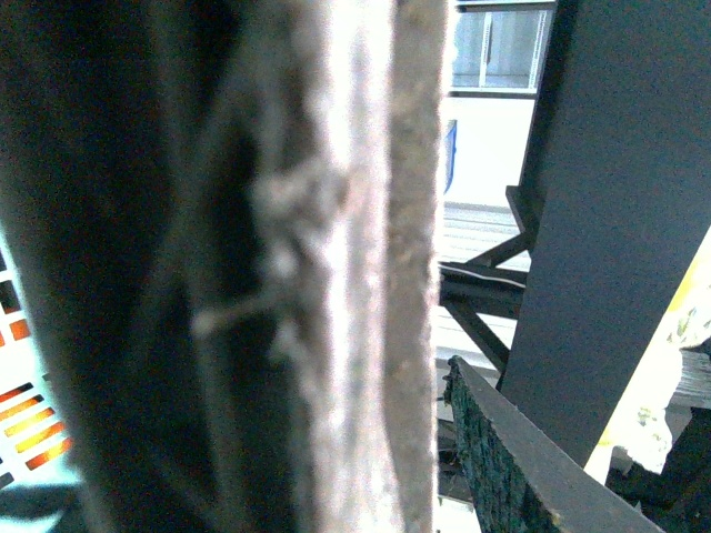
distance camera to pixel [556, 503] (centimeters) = 6
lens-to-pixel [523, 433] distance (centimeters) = 7
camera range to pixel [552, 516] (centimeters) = 6
